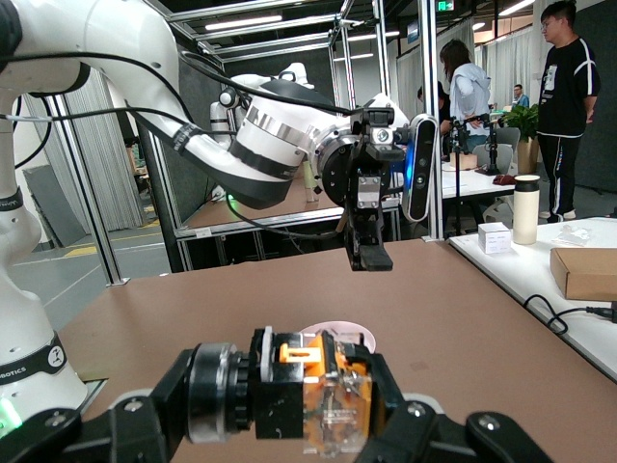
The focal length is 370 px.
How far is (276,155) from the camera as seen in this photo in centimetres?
47.6

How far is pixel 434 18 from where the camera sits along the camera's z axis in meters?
1.136

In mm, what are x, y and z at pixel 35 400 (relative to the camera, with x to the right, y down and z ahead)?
(-469, 285, 629)

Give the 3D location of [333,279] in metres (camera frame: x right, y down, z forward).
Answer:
(0.066, 0.137, 1.112)

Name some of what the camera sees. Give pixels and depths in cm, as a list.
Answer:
- switch (309, 385): 12.9 cm

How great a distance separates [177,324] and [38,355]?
358 millimetres

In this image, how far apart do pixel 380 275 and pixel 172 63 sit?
81.0 cm

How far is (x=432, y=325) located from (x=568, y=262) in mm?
378

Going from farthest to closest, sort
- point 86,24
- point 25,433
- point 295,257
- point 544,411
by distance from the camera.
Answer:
point 295,257
point 544,411
point 86,24
point 25,433

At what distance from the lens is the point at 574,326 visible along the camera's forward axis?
0.744 m

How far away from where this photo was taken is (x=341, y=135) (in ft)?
1.404

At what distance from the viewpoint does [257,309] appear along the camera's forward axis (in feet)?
3.275

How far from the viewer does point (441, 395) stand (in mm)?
618

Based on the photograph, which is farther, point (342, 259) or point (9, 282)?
point (342, 259)

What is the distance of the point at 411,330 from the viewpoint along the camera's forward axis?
0.808 meters

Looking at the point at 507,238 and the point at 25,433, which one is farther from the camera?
the point at 507,238

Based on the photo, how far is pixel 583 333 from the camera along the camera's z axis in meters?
0.720

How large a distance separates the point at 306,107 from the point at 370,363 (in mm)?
378
